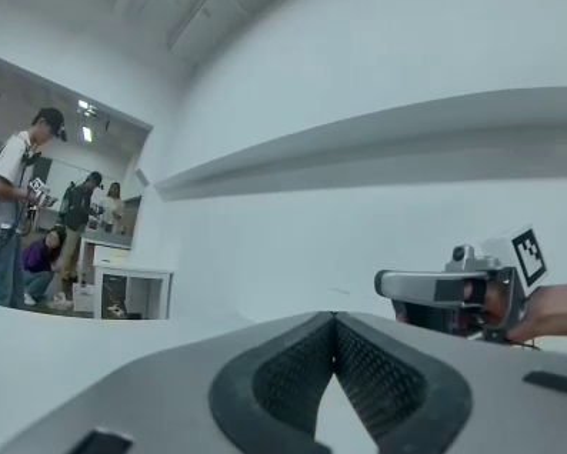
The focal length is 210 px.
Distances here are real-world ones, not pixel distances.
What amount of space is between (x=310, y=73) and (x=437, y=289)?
857 mm

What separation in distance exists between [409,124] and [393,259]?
0.390 meters

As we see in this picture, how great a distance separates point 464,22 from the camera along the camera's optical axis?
29.9 cm

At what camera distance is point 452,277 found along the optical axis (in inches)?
6.20

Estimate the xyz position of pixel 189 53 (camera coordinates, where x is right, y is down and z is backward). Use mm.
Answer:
(-1328, -2172, -2244)

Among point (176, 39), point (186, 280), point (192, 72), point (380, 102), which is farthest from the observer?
point (192, 72)

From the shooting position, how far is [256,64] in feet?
3.600

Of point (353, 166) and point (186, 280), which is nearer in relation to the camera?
point (353, 166)

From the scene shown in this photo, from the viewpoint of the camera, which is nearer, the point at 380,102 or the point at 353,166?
the point at 380,102

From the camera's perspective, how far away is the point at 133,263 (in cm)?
185.2

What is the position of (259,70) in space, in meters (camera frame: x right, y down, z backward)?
(-0.169, -0.868, -1.042)

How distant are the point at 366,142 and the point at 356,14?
1.915 ft

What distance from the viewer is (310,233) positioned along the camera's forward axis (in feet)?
2.588

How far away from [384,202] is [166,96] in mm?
2939

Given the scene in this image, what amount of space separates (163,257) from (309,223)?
1.750 meters

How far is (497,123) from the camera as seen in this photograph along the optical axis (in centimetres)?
34.7

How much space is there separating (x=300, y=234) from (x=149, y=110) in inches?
103.55

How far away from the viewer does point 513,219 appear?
0.338 metres

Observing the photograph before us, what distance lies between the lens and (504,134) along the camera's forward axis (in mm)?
350

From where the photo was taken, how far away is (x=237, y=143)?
974 mm

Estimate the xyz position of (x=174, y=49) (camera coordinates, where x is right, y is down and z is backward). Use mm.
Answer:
(-1524, -2217, -2187)

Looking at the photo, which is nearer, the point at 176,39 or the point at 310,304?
the point at 310,304

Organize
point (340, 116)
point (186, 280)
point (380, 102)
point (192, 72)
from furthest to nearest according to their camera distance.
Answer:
point (192, 72) > point (186, 280) > point (340, 116) > point (380, 102)
